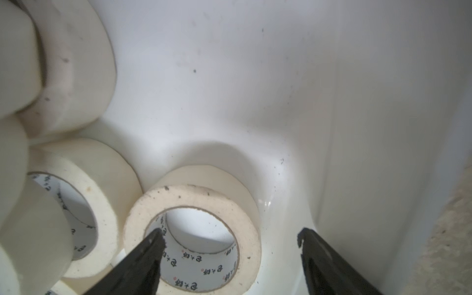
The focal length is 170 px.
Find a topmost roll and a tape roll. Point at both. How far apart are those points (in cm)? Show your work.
Topmost roll: at (74, 98), depth ~ 11.5 cm
Tape roll: at (77, 168), depth ~ 12.6 cm
Gap across the image ~ 4.7 cm
Depth gap = 12.6 - 11.5 = 1.1 cm
Total distance = sqrt(gap across the image**2 + depth gap**2) = sqrt(4.7**2 + 1.1**2) = 4.8 cm
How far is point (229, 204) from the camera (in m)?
0.115
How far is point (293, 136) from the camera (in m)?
0.141
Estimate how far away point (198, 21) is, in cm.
12.5
